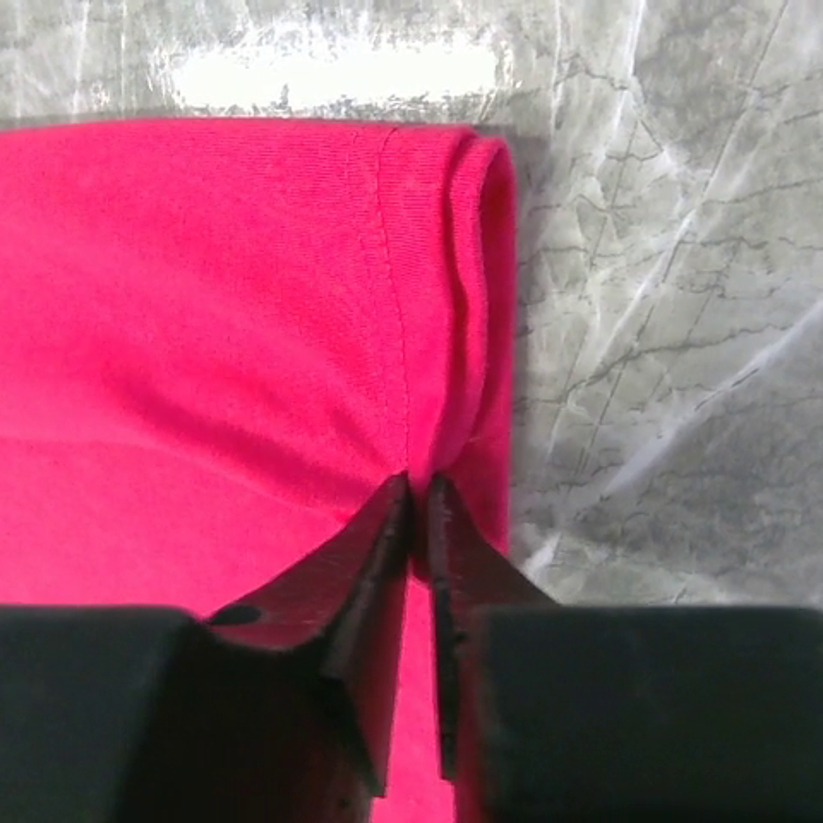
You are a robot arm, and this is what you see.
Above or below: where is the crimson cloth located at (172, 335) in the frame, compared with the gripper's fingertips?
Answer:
above
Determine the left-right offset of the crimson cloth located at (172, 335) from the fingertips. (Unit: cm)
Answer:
5.9 left
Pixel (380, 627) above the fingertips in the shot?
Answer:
no
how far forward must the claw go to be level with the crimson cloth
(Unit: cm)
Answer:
3.3
